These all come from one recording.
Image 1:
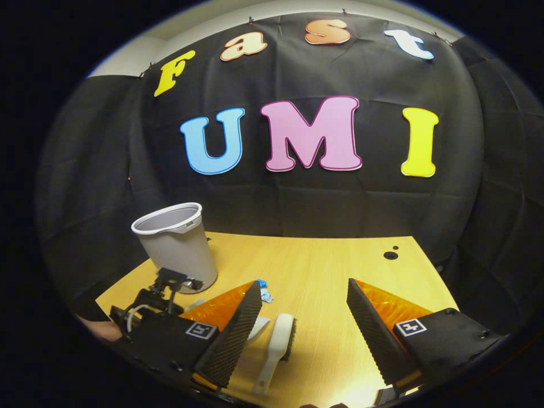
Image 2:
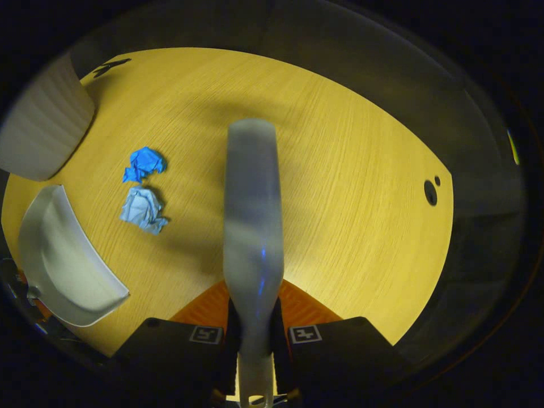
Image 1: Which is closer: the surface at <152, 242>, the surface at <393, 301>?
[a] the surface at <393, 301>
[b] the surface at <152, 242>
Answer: a
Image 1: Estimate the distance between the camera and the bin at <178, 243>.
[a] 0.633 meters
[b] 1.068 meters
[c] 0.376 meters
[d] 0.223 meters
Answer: c
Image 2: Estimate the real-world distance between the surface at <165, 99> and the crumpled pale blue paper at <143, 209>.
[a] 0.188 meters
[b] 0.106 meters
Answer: a
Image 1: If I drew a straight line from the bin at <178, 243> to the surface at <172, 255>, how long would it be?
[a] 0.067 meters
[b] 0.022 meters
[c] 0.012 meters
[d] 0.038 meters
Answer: d
